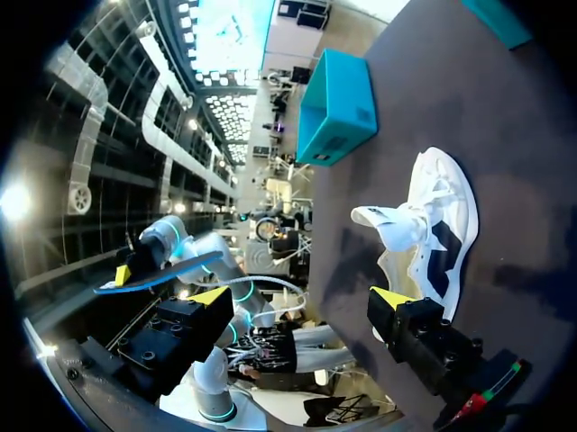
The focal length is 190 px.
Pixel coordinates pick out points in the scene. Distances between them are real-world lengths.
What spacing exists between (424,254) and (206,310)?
21.5 cm

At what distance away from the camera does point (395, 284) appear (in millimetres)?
239

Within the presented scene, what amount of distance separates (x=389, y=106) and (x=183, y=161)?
6.55 m

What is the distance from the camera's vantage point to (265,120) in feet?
20.17

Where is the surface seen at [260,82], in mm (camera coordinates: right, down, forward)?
(-1431, -4875, 5251)

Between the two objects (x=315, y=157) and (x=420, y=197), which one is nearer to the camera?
(x=420, y=197)

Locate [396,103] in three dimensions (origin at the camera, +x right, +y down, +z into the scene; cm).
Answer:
(21.9, -27.0, 33.6)

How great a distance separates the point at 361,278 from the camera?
489mm

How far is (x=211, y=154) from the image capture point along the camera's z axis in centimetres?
681.9

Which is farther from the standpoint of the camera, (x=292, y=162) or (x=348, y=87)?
(x=292, y=162)

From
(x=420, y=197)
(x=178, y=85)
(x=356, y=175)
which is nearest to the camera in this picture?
(x=420, y=197)

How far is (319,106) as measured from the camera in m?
0.73

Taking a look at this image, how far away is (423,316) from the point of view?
62mm

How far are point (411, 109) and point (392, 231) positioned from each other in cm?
30.5

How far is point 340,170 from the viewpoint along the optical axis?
0.66m

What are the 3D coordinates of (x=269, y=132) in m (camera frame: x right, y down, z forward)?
(-1.163, -3.239, 6.356)

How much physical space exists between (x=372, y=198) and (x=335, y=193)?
0.832 ft

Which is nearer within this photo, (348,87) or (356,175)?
(348,87)

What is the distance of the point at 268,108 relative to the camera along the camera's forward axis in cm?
592.8

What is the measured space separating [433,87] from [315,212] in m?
0.77

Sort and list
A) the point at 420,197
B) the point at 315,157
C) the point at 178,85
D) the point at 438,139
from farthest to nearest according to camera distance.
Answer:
1. the point at 178,85
2. the point at 315,157
3. the point at 438,139
4. the point at 420,197

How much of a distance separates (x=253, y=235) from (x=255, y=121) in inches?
187.38

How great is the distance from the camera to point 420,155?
233 millimetres
